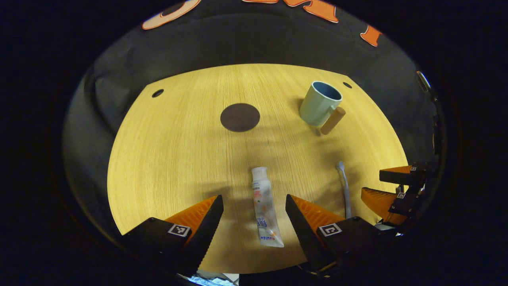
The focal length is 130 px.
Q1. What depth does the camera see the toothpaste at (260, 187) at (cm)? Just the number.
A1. 18.6

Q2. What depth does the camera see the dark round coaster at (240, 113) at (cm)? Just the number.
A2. 27.8

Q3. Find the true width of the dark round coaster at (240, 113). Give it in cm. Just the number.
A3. 8.9

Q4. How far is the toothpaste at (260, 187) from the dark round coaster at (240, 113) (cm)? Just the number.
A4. 18.5

